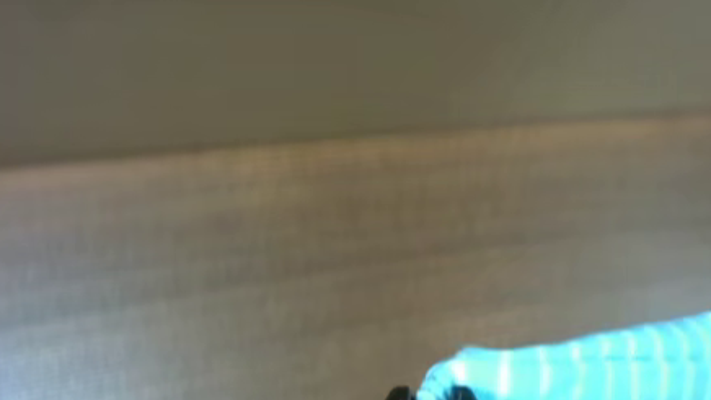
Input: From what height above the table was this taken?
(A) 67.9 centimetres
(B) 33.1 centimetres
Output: B
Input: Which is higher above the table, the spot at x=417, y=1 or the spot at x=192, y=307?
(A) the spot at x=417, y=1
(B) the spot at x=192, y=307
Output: A
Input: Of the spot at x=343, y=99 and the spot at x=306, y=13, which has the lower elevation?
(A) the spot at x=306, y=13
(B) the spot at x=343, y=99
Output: B
